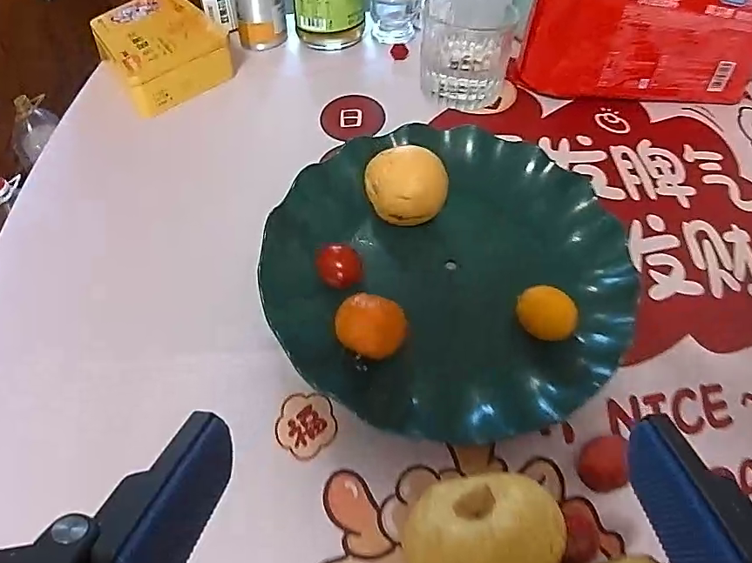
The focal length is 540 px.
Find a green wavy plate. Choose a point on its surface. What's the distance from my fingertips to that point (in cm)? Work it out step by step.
Where the fingertips would meet: pixel (422, 414), depth: about 13.1 cm
Green wavy plate: pixel (520, 221), depth: about 37.7 cm
Forward = object depth - fingertip depth = 37.7 - 13.1 = 24.6 cm
Right of the fingertips: about 7.0 cm
Down from the fingertips: about -7.3 cm
Distance = sqrt(forward^2 + right^2 + down^2) = sqrt(24.6^2 + 7.0^2 + (-7.3)^2) = 26.6 cm
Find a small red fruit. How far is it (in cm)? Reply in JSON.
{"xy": [602, 465], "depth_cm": 25.8}
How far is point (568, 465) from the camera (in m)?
0.286
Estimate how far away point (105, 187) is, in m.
0.385
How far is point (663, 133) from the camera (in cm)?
47.0
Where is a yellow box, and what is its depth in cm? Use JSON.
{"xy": [157, 40], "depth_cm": 43.1}
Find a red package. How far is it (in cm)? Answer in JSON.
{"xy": [612, 28], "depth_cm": 41.0}
